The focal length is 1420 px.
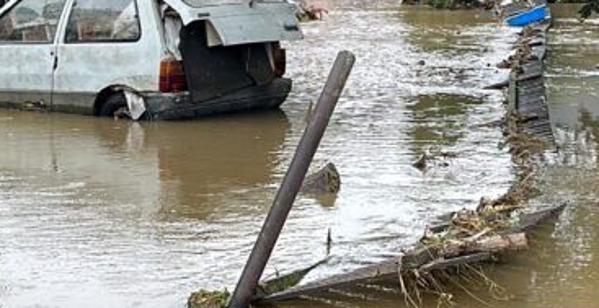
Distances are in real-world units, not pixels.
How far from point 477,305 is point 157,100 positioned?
6.81m

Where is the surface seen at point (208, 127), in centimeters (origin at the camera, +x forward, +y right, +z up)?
(1370, -88, 25)

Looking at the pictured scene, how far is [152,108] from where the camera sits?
13.7 meters

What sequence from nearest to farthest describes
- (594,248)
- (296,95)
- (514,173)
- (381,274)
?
1. (381,274)
2. (594,248)
3. (514,173)
4. (296,95)

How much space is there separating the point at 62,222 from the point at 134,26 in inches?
173

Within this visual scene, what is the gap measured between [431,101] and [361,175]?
4690 mm

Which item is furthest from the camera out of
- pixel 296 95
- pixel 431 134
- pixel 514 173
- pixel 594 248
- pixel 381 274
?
pixel 296 95

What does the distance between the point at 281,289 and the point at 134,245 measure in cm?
169

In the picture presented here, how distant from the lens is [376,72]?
18744 millimetres

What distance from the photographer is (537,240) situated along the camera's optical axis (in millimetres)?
8741

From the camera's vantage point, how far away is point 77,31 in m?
14.0

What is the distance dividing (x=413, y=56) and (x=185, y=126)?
7.90 metres

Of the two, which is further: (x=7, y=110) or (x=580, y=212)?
(x=7, y=110)

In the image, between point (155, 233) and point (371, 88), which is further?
point (371, 88)

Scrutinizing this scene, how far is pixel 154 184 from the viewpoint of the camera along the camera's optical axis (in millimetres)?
10937

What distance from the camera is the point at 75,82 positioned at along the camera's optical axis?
14.1 meters

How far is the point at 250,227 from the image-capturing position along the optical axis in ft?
30.7

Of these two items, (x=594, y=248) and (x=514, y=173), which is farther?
(x=514, y=173)

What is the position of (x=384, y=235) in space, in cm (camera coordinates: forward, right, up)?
(900, 54, -52)

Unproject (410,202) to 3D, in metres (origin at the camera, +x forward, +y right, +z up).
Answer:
(10.05, 0.79, -0.35)

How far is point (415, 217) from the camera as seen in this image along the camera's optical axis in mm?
9528

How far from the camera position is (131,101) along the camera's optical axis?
13790 millimetres

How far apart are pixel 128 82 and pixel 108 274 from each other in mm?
5861
